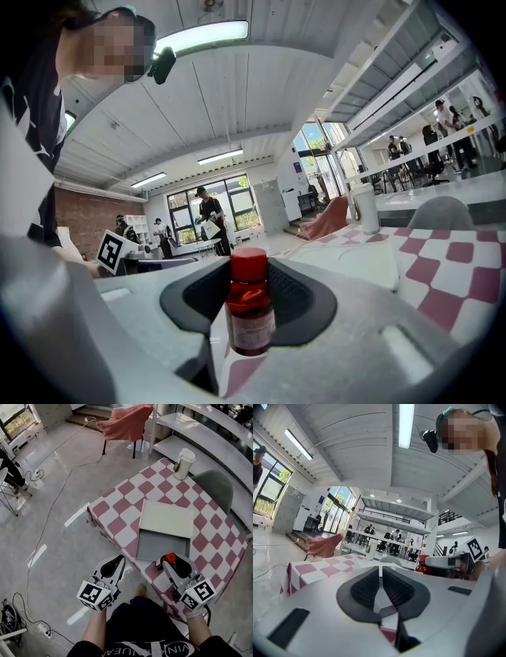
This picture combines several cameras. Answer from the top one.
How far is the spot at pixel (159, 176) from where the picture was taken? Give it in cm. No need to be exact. approx. 281 cm
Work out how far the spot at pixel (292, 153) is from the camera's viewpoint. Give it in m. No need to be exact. approx. 4.87 m
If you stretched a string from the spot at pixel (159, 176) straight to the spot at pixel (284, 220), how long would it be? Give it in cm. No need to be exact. approx. 415 cm
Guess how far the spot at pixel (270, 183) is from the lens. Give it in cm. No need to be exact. approx. 419 cm
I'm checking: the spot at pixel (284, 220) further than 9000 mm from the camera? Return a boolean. false
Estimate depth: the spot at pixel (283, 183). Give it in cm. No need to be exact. approx. 439 cm
